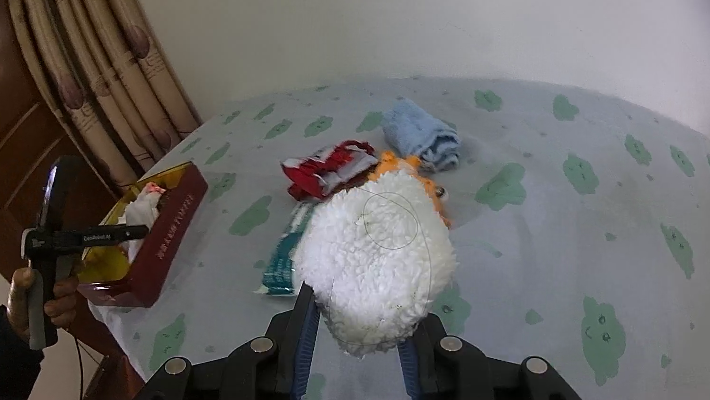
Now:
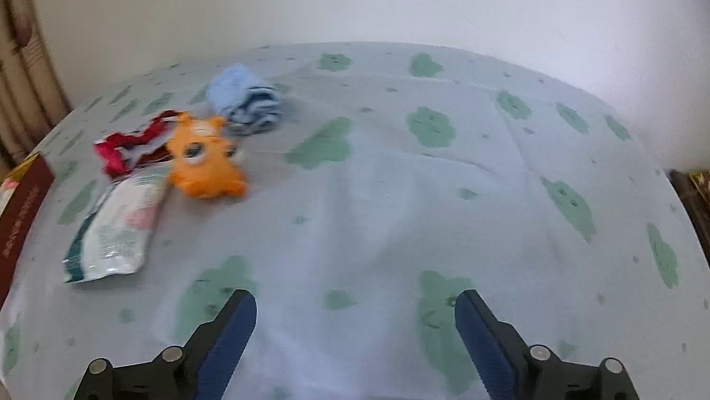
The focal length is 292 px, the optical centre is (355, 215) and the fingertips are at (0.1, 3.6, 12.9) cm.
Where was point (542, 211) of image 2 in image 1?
[659, 252]
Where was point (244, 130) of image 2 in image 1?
[433, 168]
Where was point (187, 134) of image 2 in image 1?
[396, 173]
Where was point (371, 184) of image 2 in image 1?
[545, 226]
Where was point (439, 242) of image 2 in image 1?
[593, 276]
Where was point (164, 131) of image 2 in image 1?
[350, 160]
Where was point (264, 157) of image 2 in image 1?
[455, 196]
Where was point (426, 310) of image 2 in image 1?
[586, 326]
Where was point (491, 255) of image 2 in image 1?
[625, 287]
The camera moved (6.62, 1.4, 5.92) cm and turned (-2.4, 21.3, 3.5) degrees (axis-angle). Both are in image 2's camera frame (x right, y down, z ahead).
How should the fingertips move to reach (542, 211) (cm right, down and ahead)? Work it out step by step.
Match in image 1: (659, 252)
Lens distortion: too large to triangulate
Estimated depth: about 18.4 cm
Right of the camera: about 13.8 cm
Down from the camera: about -0.3 cm
From the fingertips = (right, down, depth) - fingertips = (13.8, -0.3, 18.4) - (0.1, 3.6, 12.9) = (13.7, -3.9, 5.5) cm
Between the fingers? no
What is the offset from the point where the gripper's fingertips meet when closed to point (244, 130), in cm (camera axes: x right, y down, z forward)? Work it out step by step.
Match in image 1: (433, 168)
Lens distortion: too large to triangulate
Estimated depth: about 24.9 cm
Right of the camera: about -10.4 cm
Down from the camera: about -7.9 cm
From the fingertips = (right, down, depth) - fingertips = (-10.4, -7.9, 24.9) - (0.1, 3.6, 12.9) = (-10.5, -11.5, 12.0) cm
Between the fingers? no
